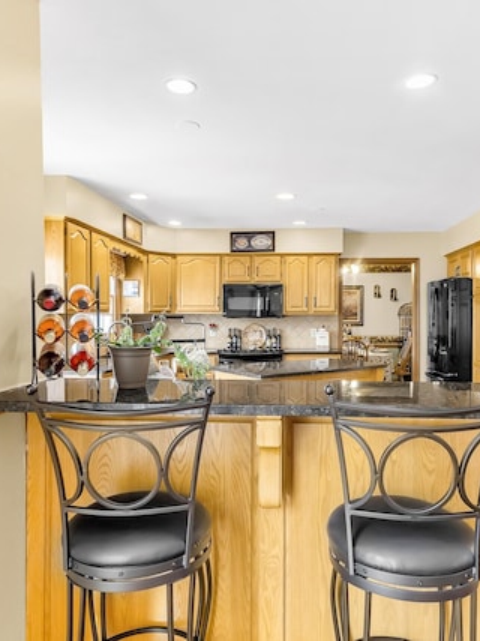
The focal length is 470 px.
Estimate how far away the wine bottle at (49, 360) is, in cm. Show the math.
Opposite edges: (51, 343), (51, 377)
True size ~ 11.8 cm
Size in pixels = 377 - 343 = 34 px
Distance = focal length * true size / size in pixels = 470 * 11.8 / 34 = 163.1 cm
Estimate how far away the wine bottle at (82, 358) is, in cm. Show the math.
Opposite edges: (80, 342), (80, 374)
True size ~ 12.0 cm
Size in pixels = 374 - 342 = 32 px
Distance = focal length * true size / size in pixels = 470 * 12.0 / 32 = 176.2 cm
